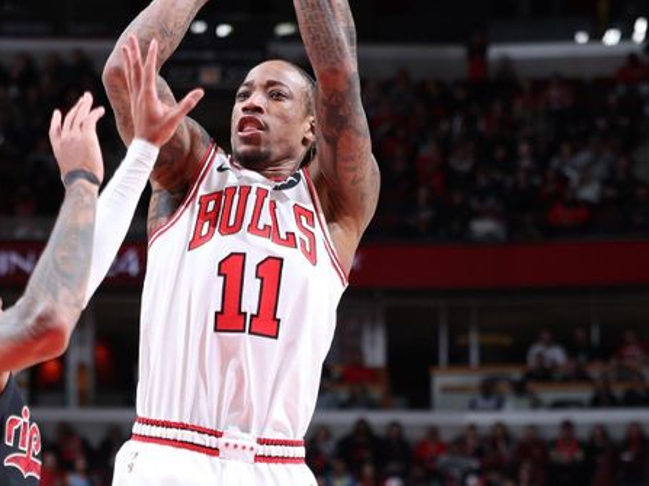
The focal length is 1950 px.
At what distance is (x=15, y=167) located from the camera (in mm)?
27830

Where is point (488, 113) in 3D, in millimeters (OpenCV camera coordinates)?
(2406, -1896, 28812)

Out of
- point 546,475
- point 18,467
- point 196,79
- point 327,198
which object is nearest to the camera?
point 18,467

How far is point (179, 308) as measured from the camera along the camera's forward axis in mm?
6174

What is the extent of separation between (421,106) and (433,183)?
60.0 inches

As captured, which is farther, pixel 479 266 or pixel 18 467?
pixel 479 266

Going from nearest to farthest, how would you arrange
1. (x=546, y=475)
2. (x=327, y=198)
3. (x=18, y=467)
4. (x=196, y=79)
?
(x=18, y=467) < (x=327, y=198) < (x=546, y=475) < (x=196, y=79)

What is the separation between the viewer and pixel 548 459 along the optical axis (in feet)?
77.6

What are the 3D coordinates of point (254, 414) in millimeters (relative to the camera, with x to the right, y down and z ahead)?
(-219, 540, 6132)

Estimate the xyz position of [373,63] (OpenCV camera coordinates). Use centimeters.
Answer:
(77, -280, 3050)

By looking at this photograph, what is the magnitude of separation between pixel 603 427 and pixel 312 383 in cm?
1902

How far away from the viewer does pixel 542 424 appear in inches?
1011

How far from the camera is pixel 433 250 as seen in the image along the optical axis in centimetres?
2727

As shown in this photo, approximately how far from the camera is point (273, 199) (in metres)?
6.35

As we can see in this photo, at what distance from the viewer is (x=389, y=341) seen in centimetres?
2918

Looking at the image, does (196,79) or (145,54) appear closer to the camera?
(145,54)

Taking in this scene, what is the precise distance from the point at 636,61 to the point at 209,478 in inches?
953

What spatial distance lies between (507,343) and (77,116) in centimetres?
2430

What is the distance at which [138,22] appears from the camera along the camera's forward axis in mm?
6134

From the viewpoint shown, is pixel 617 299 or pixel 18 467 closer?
pixel 18 467

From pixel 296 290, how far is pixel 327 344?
313 mm

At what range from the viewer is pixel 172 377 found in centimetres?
616

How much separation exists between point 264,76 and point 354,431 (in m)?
17.8
